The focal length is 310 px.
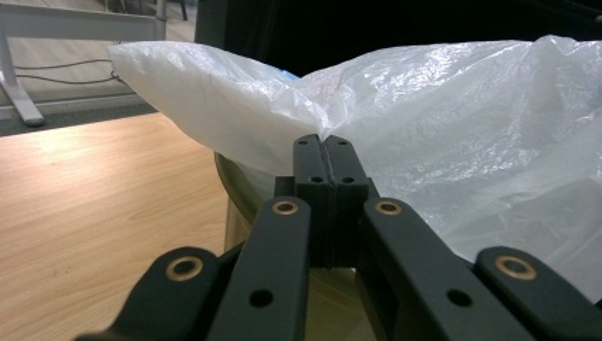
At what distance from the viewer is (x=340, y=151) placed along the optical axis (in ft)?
0.356

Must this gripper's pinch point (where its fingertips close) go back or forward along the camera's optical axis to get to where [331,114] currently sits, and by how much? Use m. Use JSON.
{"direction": "forward", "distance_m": 0.028}

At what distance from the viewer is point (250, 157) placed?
14.5cm

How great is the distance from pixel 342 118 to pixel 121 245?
0.966ft

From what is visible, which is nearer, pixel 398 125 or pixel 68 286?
pixel 398 125

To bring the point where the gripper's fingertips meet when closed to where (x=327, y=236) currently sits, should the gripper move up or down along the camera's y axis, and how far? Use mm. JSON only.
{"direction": "down", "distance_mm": 24}

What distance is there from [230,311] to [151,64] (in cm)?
11.9

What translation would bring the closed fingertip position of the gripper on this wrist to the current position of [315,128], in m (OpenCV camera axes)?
(0.001, -0.013, 0.019)

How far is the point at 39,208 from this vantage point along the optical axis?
326 mm

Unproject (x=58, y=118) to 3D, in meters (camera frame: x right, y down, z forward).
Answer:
(-1.140, -0.245, 1.439)

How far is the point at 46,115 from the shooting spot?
1.426 meters

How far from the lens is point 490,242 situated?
5.48 inches

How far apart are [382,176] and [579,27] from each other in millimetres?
1149

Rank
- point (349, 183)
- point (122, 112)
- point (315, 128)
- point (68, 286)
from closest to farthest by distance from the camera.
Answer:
point (349, 183), point (315, 128), point (68, 286), point (122, 112)

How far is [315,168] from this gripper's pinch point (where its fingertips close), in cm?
1.3

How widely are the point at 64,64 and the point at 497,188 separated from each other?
2.373 meters

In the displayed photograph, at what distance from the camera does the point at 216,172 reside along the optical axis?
0.461 m

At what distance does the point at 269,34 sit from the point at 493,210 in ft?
5.245

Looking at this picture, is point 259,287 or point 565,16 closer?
point 259,287

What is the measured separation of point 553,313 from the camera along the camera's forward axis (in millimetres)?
48

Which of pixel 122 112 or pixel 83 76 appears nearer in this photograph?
pixel 122 112

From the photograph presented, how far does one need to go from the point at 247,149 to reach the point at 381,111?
2.48 inches

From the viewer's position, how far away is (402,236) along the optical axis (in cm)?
6.7

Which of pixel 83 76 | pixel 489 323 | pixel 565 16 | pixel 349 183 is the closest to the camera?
pixel 489 323

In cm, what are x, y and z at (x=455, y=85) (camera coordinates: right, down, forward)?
(7.7, -4.2, 15.3)

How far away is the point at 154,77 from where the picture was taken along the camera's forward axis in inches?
5.21

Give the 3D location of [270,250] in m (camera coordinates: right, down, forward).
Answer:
(-0.006, 0.016, 0.062)
